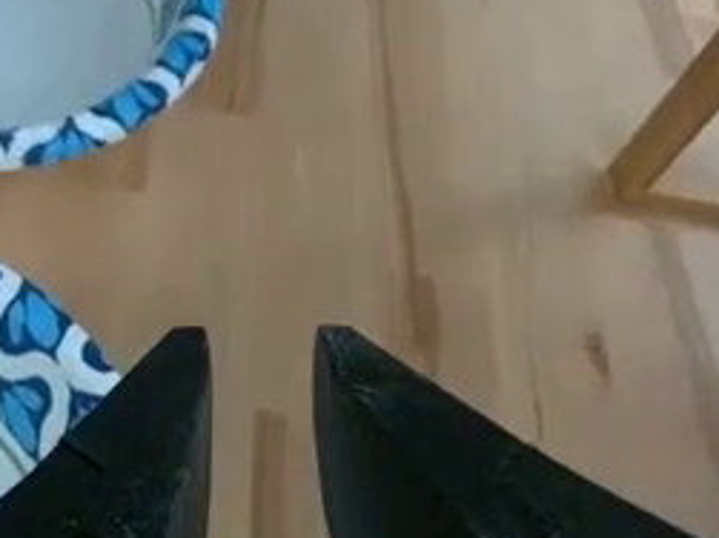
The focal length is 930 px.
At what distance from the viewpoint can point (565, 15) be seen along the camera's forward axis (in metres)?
0.485

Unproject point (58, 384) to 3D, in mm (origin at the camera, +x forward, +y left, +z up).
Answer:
(245, 82, -32)

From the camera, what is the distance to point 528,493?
70 mm

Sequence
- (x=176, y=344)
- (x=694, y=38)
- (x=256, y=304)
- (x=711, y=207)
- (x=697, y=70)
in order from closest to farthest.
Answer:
(x=176, y=344), (x=256, y=304), (x=697, y=70), (x=711, y=207), (x=694, y=38)

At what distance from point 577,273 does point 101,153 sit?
0.622ft

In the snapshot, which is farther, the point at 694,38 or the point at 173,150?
the point at 694,38

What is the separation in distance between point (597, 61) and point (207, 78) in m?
0.196

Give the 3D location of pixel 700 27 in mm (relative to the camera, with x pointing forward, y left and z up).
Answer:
(513, -173, 126)

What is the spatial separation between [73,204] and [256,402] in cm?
9.8

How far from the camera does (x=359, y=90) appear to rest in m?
0.406

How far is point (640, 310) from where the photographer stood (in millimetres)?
382

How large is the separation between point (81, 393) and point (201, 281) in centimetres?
8.9

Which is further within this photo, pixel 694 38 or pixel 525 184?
pixel 694 38

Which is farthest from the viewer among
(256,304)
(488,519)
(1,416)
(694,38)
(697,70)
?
(694,38)

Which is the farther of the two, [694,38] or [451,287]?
[694,38]

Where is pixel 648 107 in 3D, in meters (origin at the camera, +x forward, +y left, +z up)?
(0.458, -0.131, 0.076)

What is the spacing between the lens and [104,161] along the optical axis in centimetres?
34.0

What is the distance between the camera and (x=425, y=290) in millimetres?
354

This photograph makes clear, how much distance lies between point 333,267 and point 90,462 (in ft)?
0.907

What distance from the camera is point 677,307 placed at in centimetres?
38.9

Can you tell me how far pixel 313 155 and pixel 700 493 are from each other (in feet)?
0.594

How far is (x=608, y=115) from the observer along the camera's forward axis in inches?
17.62

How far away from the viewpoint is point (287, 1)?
0.427 m
